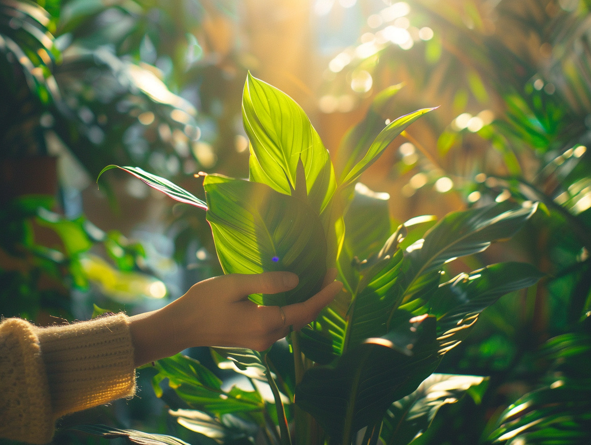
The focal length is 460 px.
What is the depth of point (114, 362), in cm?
42.1
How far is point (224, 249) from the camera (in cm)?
40.0
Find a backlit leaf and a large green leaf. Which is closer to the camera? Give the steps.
Backlit leaf: at (285, 144), depth ≈ 39.3 cm
Large green leaf: at (456, 245), depth ≈ 46.1 cm
Depths: 39.3 < 46.1
Closer to the camera: backlit leaf
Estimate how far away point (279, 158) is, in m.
0.399
